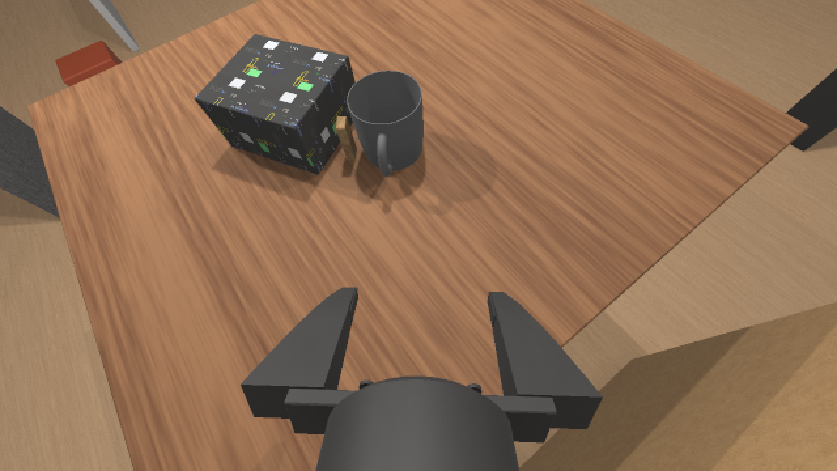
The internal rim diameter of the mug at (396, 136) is 81 mm.
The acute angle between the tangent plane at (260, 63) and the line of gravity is 90°.
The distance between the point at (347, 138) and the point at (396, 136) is 69 mm.
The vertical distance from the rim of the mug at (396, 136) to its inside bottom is 75 mm.
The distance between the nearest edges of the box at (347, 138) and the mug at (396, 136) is 8 mm.
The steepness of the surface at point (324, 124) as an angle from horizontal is 90°.
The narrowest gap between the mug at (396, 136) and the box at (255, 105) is 30 mm.
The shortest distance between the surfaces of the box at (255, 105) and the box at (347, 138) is 16 mm.
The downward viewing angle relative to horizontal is 63°.
